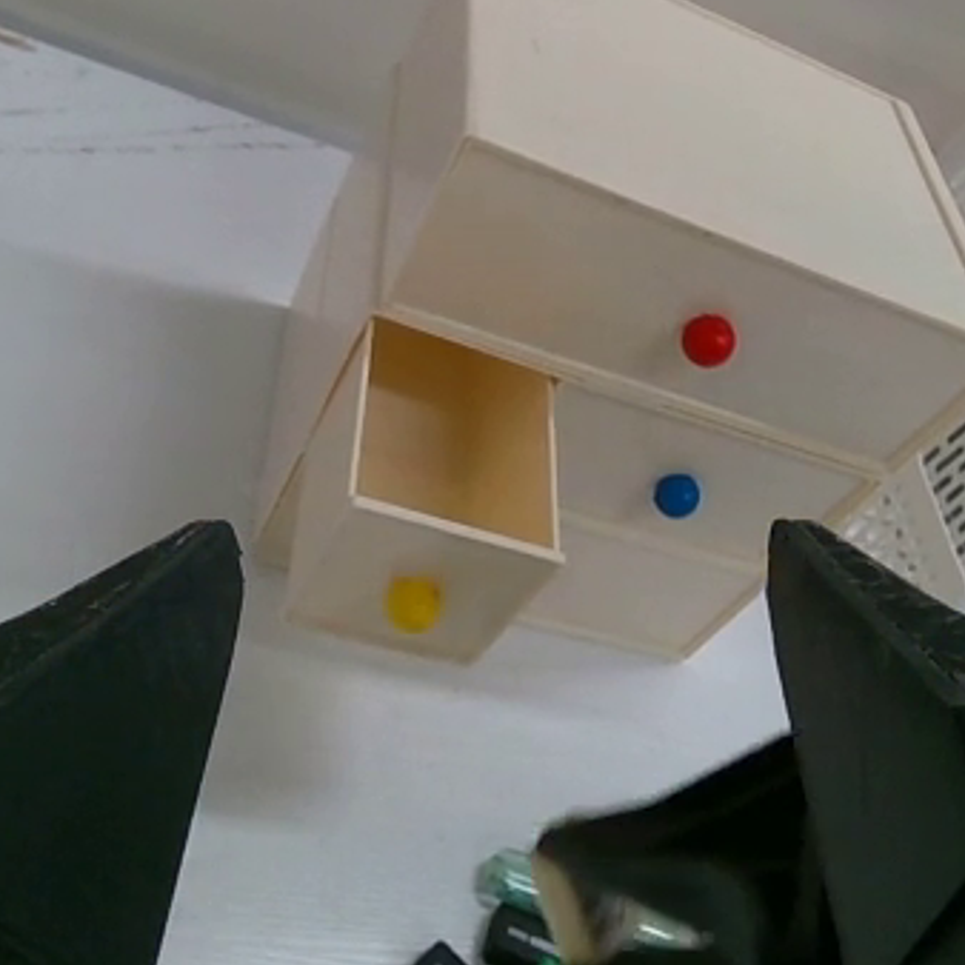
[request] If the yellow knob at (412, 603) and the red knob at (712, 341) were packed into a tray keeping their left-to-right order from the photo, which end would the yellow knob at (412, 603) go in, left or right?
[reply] Left
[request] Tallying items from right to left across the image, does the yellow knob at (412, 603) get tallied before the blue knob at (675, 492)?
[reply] No
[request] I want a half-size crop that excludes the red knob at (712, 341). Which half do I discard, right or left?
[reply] Right
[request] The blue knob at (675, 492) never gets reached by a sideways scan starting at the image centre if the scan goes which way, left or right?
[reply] Left
